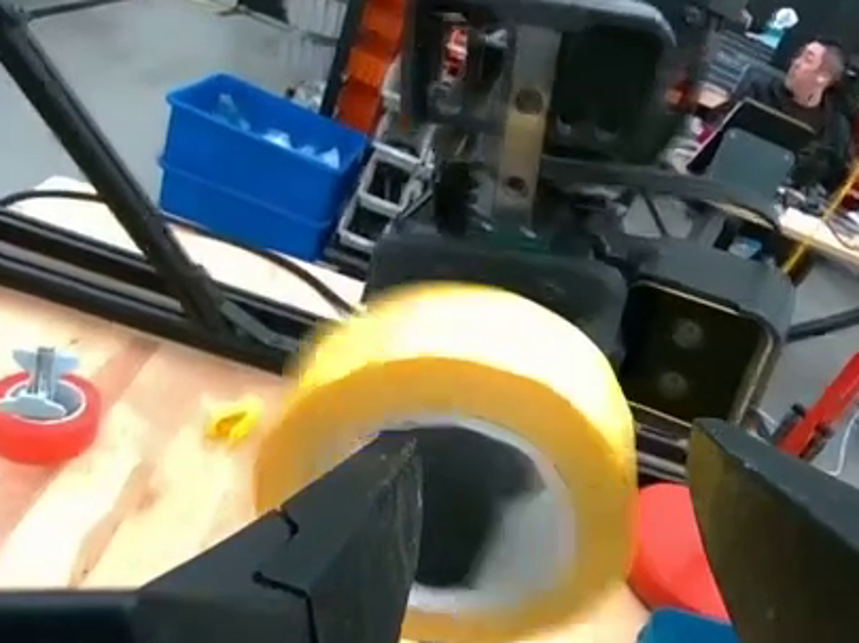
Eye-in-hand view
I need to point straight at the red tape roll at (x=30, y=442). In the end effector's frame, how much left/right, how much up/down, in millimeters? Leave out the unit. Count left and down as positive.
[280, 145]
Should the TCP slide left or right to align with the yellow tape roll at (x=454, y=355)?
left
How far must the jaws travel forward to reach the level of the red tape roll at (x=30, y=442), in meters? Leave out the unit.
0.257
